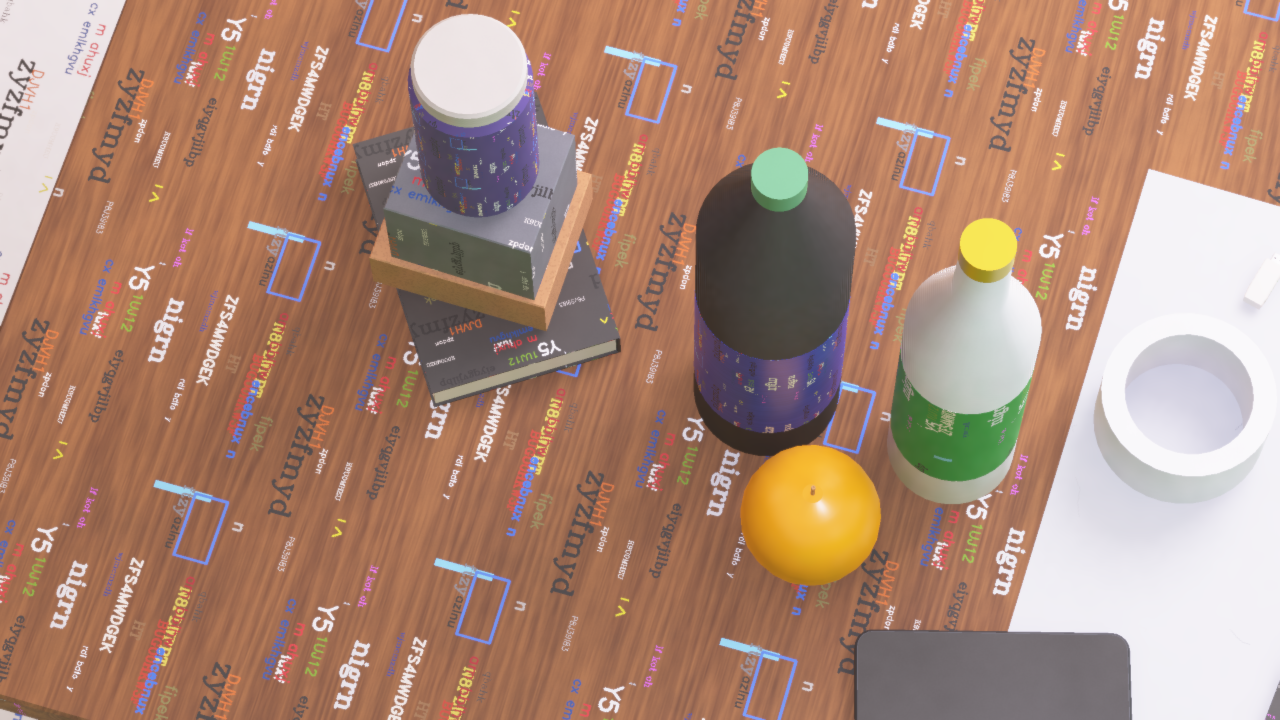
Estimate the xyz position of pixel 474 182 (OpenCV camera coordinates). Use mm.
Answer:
(-93, -100, 2177)

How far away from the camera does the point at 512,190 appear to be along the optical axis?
2203 millimetres

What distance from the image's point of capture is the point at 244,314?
235.1cm

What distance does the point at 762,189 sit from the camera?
6.686 ft

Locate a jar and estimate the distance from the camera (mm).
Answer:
(474, 115), 2105 mm

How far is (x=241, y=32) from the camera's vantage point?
2.421m

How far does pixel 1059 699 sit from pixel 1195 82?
1.357ft

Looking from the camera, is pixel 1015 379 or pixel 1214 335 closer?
pixel 1015 379

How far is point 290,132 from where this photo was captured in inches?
94.31

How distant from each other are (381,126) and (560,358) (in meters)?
0.196

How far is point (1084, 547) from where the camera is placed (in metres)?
2.291

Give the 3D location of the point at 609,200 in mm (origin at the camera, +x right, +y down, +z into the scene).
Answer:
(-19, -98, 2377)

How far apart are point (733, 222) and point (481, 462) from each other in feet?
1.009

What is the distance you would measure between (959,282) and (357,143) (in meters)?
0.465

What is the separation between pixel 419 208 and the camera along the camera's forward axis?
2.231 meters

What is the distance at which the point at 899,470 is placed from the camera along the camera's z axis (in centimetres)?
229.7

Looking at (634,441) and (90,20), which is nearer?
(634,441)
